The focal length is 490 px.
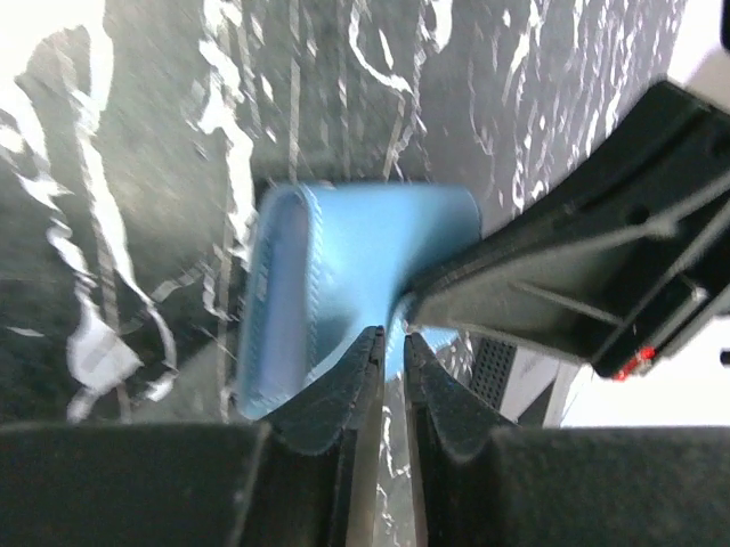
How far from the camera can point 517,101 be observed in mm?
257

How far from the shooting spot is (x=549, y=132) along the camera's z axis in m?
0.311

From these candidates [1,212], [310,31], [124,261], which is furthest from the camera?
[310,31]

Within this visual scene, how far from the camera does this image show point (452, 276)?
170mm

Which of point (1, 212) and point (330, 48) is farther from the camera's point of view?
point (330, 48)

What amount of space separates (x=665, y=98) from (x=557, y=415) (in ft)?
1.586

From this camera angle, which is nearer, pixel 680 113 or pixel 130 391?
pixel 130 391

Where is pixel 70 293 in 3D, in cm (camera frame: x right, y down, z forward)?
(-6.2, 0.4, 10.8)

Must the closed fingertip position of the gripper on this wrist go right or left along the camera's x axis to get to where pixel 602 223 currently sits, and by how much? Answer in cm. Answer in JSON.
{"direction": "right", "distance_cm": 7.1}

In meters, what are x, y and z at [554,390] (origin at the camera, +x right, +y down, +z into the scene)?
(0.194, 0.119, 0.489)

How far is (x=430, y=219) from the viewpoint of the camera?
180mm

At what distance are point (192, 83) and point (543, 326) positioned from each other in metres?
0.147

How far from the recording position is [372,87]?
0.163m

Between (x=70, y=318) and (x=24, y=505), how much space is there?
8.9 centimetres

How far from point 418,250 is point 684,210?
88 mm

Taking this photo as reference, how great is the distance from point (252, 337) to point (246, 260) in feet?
0.076

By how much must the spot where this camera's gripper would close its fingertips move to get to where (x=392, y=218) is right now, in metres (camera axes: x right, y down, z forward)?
(0.001, -0.037, 0.014)

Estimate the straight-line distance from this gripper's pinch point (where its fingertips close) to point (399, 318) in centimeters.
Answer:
2.7

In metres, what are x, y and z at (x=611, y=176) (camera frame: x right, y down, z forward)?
(0.087, -0.034, 0.168)

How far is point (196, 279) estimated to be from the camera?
0.132 metres

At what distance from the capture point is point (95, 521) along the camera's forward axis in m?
0.031

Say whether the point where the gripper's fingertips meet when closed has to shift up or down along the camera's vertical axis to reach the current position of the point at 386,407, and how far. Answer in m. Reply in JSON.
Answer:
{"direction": "down", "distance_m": 0.049}

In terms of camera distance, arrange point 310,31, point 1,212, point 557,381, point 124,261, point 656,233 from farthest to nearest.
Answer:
point 557,381, point 656,233, point 310,31, point 124,261, point 1,212

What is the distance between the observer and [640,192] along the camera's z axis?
0.517 ft

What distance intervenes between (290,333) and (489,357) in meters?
0.218

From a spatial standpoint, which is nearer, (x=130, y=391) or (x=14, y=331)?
(x=14, y=331)

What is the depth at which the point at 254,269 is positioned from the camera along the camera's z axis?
144mm
